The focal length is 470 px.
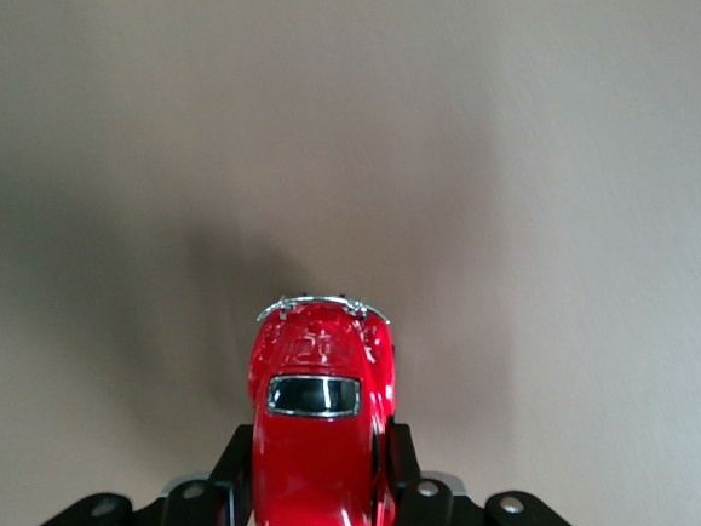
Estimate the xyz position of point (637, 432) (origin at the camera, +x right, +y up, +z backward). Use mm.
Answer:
(94, -55, -151)

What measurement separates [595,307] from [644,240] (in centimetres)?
2.5

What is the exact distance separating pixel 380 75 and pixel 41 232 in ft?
0.444

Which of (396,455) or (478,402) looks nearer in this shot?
(396,455)

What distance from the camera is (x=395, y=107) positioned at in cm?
14.4

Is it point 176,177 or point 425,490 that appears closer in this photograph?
point 425,490

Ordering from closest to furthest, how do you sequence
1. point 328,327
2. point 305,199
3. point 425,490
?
point 425,490, point 328,327, point 305,199

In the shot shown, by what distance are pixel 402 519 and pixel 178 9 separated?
0.159m

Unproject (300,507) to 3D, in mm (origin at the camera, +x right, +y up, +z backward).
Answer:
(-13, -63, -120)

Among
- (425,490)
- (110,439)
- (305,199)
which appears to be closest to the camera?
(425,490)

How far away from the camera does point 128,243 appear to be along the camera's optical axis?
0.170 meters

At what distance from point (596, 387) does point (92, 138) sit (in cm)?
19.0

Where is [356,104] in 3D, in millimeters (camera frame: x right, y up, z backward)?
(2, 49, -145)

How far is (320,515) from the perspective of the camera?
0.393ft

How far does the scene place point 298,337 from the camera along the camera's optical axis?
5.20 inches

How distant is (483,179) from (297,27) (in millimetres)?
73

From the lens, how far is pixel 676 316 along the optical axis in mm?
143

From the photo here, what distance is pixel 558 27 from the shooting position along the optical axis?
5.27 inches

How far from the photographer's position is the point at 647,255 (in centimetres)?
14.1

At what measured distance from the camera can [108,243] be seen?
0.172 metres

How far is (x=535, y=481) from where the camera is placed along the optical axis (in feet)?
0.527

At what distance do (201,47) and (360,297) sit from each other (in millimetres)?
95

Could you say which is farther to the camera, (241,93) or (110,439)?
(110,439)
